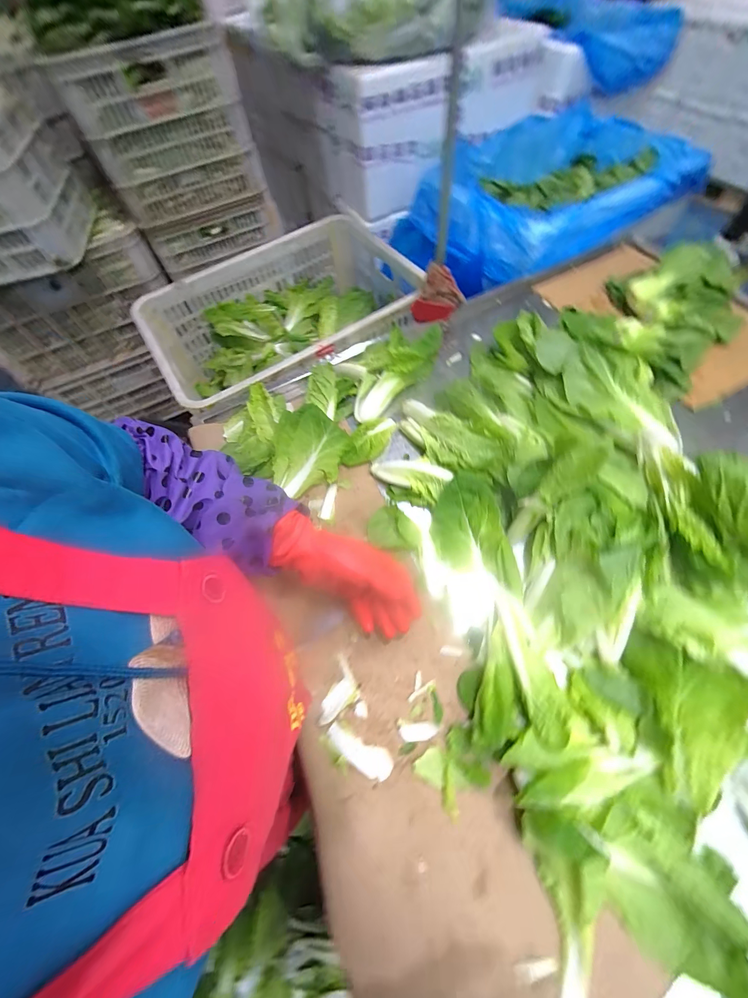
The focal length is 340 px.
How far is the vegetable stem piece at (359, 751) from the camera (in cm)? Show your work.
Edge pixels: (326, 734), (392, 770)
Physical size ≈ 8.6 cm
Size in the image = √((392 - 326)² + (770 - 734)²) = 75 px
Distance = focal length · physical size / size in the image = 340 · 8.6 / 75 = 39.0 cm
